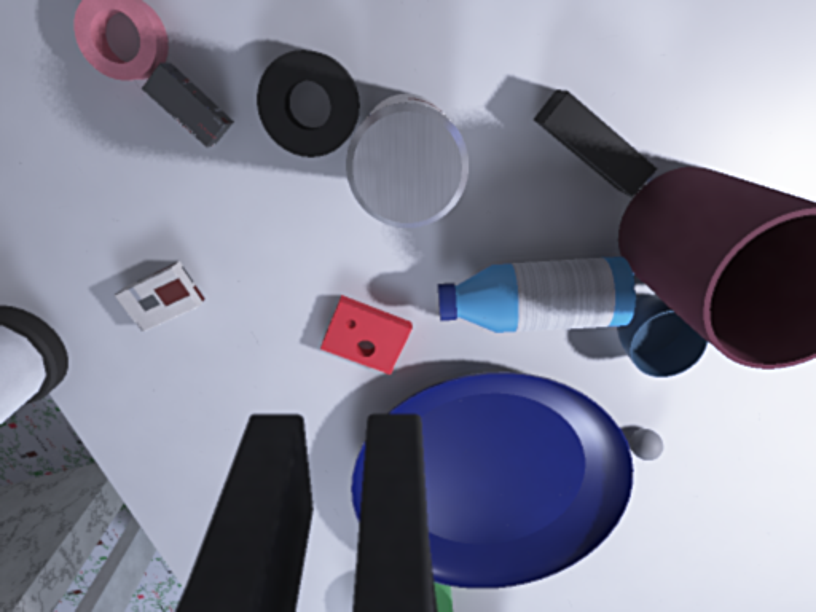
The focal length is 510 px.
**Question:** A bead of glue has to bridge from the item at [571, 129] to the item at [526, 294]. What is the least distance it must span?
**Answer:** Approx. 4.7 cm.

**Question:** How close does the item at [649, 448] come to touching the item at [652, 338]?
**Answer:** Approx. 7.5 cm.

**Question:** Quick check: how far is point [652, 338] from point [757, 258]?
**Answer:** Approx. 10.2 cm.

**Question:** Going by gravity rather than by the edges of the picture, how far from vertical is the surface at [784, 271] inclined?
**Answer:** Approx. 0°.

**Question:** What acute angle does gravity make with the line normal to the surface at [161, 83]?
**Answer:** Approx. 0°.

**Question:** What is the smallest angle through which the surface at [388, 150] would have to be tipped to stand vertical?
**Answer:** Approx. 90°.

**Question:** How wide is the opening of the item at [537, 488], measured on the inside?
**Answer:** Approx. 26.4 cm.

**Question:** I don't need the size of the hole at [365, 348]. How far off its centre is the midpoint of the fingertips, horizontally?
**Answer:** Approx. 15.4 cm.

